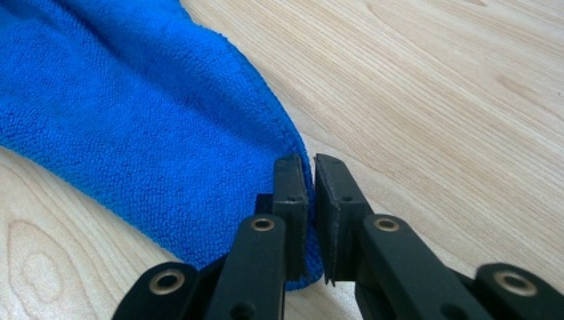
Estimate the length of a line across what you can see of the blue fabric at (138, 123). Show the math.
Actual size ≈ 8.9 cm
Opposite edges: (93, 196), (200, 26)
Size in pixels = √((200 − 93)² + (196 − 26)²) = 201 px
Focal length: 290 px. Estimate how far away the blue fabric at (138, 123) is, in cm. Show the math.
Distance = focal length × actual size ÷ size in pixels = 290 × 8.9 ÷ 201 = 12.8 cm
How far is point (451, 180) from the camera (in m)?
0.13
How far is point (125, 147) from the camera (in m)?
0.12
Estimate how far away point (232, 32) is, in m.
0.18
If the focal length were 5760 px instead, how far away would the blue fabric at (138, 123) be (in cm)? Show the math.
Distance = focal length × actual size ÷ size in pixels = 5760 × 8.9 ÷ 201 = 255.0 cm
